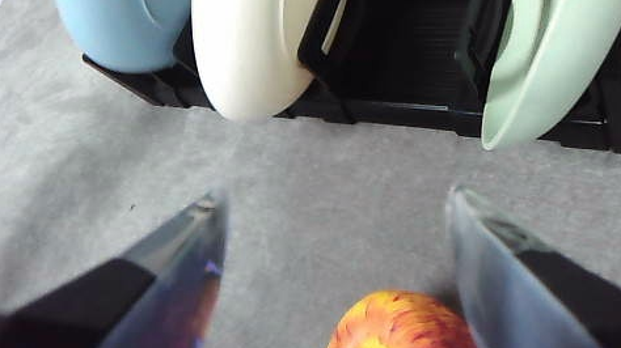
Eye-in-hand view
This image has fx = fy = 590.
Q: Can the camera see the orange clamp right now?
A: No
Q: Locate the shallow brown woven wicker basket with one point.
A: Can't see any shallow brown woven wicker basket
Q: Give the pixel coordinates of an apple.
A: (415, 342)
